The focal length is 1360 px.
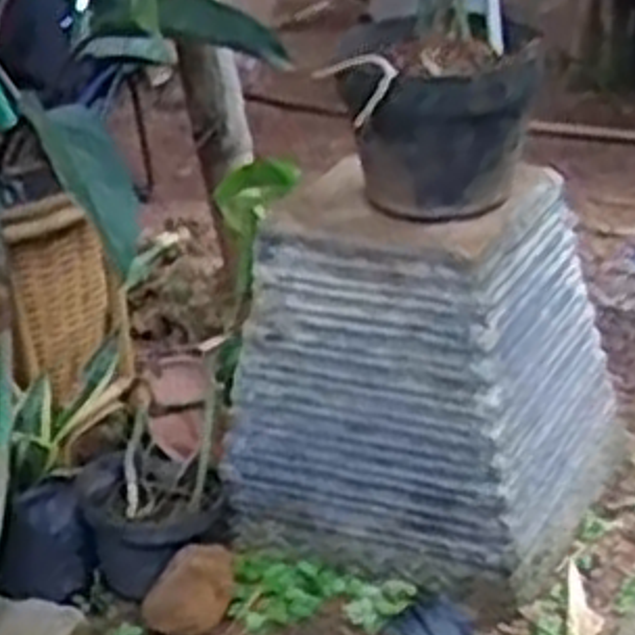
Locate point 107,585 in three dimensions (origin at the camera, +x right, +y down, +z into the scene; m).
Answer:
(-0.251, 0.319, 1.595)

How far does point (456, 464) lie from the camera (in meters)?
1.519

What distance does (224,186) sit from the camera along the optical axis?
1.818m

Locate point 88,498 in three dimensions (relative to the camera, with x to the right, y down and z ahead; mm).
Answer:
(-276, 217, 1624)

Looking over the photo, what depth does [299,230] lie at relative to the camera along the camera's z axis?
5.016 feet

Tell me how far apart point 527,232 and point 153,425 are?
1.858ft

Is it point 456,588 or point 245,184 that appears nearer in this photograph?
point 456,588

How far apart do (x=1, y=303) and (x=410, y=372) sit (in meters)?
0.466

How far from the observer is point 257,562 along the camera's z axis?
1649mm

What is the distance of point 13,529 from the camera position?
1.506 meters

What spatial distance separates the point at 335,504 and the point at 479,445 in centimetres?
21.4

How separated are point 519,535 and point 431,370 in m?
0.227

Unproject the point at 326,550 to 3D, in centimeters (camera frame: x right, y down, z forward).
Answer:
(1.1, 28.2, 162.9)

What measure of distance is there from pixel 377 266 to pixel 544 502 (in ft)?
1.201

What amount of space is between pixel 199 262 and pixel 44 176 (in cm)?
73.6

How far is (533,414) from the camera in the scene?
1.565 metres

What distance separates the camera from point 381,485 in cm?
157.5

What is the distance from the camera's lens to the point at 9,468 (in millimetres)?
1495

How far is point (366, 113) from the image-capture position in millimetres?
1381
